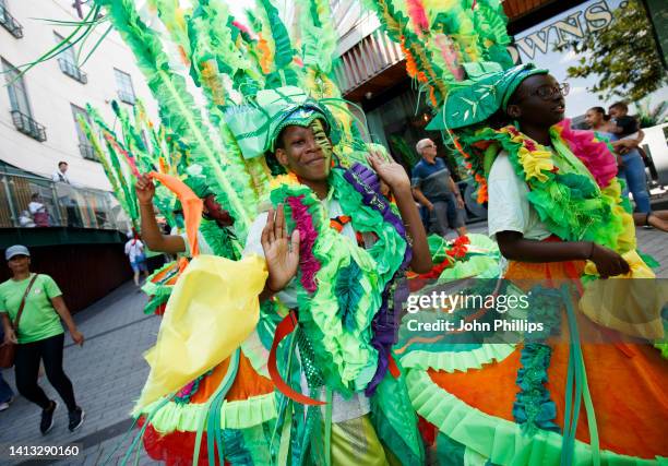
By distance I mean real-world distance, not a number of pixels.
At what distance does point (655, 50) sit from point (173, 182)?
7980mm

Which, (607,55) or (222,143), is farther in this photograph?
(607,55)

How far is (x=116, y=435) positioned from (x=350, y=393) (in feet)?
9.51

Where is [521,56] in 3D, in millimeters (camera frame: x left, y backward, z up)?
(-3293, -7699, 3111)

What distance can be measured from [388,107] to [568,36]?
397cm

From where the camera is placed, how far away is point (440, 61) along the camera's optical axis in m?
2.08

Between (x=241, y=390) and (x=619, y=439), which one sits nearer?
(x=619, y=439)

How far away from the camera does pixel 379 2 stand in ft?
6.91

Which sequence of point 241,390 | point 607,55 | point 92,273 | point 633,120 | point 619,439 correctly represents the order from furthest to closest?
point 92,273
point 607,55
point 633,120
point 241,390
point 619,439

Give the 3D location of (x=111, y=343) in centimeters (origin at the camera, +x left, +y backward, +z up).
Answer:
(364, -717, -181)

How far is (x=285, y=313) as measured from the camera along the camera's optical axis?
1529mm

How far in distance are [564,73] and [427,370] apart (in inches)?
291

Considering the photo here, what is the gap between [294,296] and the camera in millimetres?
1466

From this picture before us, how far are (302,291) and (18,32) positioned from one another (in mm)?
16475

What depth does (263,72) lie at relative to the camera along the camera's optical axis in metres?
2.01

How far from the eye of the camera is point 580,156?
185cm

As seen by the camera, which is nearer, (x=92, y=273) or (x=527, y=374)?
(x=527, y=374)

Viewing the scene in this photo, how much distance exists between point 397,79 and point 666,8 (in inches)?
178

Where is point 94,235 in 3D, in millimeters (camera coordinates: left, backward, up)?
(7420, -13555, -68)

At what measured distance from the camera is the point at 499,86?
1807mm

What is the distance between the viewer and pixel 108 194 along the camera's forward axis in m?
15.8

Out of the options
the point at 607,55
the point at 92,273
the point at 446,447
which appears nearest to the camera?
the point at 446,447

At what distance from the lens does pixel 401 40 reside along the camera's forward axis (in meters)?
2.19
